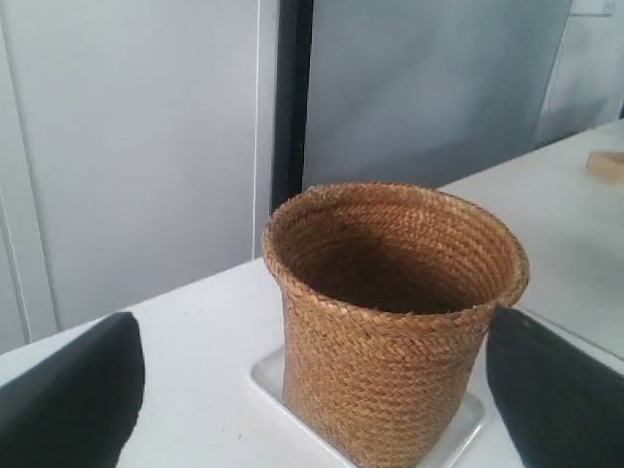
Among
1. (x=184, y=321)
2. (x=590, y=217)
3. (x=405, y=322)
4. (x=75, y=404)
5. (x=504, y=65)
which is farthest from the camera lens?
(x=504, y=65)

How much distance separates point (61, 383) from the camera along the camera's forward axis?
8.6 centimetres

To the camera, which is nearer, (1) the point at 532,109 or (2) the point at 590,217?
(2) the point at 590,217

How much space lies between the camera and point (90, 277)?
734 millimetres

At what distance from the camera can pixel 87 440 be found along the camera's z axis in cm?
9.4

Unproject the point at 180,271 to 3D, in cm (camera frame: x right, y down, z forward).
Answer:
(-22.4, 6.5, 84.2)

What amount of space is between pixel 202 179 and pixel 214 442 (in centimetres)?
47.6

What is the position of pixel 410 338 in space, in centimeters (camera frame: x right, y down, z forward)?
(6.1, 6.5, 30.8)

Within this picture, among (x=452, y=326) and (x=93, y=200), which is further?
(x=93, y=200)

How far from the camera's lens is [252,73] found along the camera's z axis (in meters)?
0.772

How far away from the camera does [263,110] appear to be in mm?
811

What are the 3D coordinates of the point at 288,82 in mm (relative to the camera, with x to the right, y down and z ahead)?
(-40, -256, 819)

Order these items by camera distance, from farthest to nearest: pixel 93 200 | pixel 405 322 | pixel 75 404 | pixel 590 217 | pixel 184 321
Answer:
pixel 590 217, pixel 93 200, pixel 184 321, pixel 405 322, pixel 75 404

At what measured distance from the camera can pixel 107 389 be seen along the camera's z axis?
101 millimetres

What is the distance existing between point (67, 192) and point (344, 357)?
19.76 inches

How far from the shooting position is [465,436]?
1.410 feet

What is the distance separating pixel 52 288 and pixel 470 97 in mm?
986

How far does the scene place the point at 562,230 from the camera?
0.790 metres

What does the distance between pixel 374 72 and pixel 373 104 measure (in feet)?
0.208

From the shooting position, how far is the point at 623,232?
795 millimetres

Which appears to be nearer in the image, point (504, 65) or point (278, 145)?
point (278, 145)

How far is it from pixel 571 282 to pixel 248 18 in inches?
23.12

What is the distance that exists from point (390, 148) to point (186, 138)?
489 millimetres
